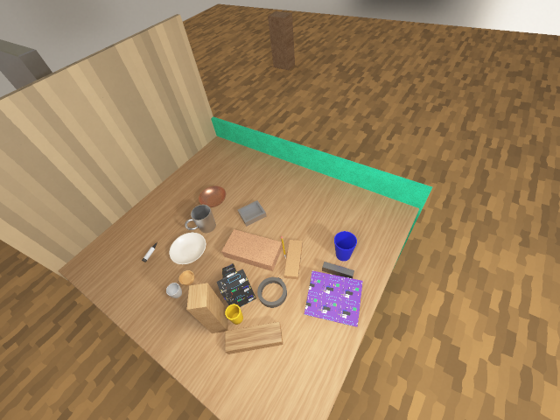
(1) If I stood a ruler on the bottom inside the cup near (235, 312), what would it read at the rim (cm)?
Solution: Approx. 6.1 centimetres.
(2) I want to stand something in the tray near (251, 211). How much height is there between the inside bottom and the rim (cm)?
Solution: Approx. 1.9 centimetres.
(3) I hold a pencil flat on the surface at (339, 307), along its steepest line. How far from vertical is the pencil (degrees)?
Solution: Approx. 76 deg.
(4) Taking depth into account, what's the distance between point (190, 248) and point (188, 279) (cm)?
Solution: Approx. 13.5 centimetres.
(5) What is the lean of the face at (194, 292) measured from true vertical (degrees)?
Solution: Approx. 90 deg.
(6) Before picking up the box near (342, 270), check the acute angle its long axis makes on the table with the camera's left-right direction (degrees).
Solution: Approx. 22 deg.
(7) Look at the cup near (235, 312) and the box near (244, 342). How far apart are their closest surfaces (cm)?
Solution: Approx. 2.2 centimetres.
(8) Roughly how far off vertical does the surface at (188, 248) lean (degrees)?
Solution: Approx. 89 deg.
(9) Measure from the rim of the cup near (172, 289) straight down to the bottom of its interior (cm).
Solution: Approx. 3.8 centimetres.
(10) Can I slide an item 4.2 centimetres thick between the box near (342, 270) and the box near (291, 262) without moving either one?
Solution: Yes.
